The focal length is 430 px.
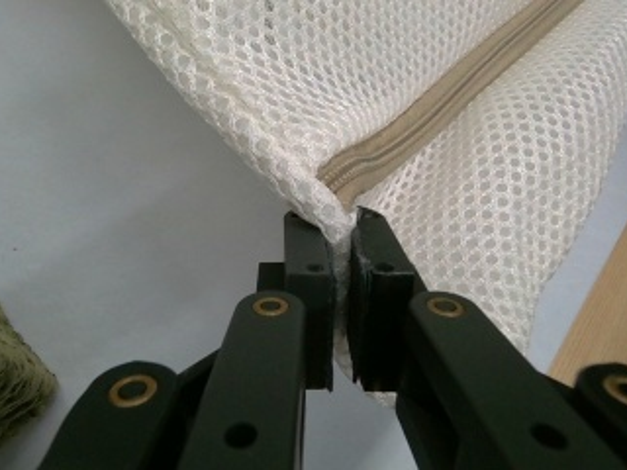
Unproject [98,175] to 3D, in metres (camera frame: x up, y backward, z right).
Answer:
(0.023, -0.159, -0.083)

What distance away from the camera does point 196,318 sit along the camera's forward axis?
154 millimetres

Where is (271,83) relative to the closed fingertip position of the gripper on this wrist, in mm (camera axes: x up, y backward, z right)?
(49, -18, -16)

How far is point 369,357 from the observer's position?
0.281 ft

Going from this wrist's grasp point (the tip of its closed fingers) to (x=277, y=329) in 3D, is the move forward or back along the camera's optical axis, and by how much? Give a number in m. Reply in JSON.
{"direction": "back", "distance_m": 0.044}

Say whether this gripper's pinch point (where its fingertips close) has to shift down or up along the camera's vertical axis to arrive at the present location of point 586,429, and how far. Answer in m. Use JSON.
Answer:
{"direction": "down", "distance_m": 0.021}

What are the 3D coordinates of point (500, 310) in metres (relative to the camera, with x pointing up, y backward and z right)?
(-0.022, -0.126, 0.054)

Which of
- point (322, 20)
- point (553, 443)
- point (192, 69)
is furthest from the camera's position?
point (322, 20)

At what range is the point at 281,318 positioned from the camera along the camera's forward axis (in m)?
0.071

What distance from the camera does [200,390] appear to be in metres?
0.065

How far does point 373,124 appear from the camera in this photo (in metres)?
0.164

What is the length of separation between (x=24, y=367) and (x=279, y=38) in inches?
4.52

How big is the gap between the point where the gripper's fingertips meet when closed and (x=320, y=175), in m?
0.027

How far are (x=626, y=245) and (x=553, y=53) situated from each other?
151 millimetres

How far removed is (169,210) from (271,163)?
0.266 feet

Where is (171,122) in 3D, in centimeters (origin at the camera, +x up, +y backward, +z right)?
(4.8, -17.8, -6.1)

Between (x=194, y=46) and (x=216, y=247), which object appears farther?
(x=216, y=247)

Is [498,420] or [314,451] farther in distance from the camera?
[314,451]

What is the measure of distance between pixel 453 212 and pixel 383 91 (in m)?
0.058

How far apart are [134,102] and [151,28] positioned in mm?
80

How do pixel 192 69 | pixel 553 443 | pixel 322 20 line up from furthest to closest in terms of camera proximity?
pixel 322 20
pixel 192 69
pixel 553 443

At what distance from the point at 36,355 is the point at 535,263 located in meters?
0.161

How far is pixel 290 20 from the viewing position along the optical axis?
0.450ft

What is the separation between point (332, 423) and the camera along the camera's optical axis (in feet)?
0.518

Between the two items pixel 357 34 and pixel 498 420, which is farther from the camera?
pixel 357 34

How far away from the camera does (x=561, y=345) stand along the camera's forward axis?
0.228 meters

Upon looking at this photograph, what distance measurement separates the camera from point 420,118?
0.580 ft
